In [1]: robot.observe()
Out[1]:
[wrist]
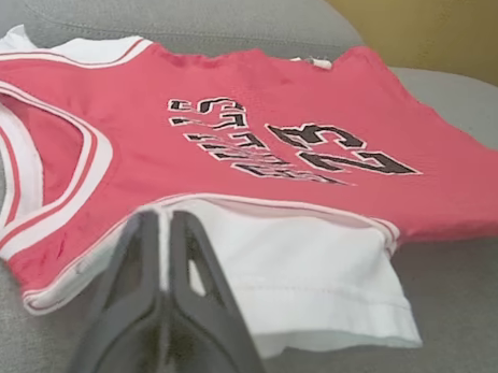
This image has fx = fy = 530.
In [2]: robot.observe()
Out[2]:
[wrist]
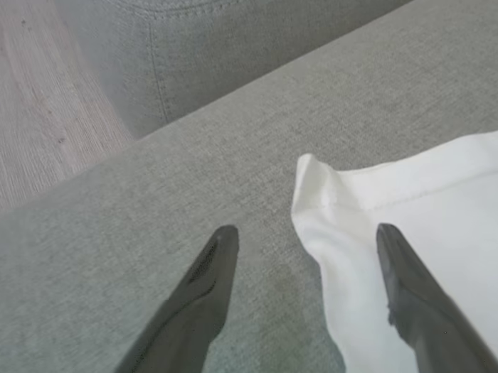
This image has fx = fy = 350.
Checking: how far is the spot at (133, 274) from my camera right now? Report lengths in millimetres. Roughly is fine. 139 millimeters
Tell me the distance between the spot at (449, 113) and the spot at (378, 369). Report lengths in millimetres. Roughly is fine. 116 millimeters
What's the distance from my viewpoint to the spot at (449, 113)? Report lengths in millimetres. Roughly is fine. 148 millimeters
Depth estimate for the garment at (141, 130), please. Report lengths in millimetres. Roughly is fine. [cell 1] 352 millimeters
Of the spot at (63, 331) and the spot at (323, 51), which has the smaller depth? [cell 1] The spot at (63, 331)
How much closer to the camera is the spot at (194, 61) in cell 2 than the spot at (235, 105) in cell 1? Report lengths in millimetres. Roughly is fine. 137 millimeters
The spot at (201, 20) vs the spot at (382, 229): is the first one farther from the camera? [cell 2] Yes
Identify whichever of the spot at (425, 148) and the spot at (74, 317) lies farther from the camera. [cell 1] The spot at (425, 148)
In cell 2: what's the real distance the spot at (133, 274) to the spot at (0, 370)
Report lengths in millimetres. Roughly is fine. 55 millimeters
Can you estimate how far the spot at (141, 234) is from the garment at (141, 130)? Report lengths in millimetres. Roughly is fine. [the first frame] 268 millimeters
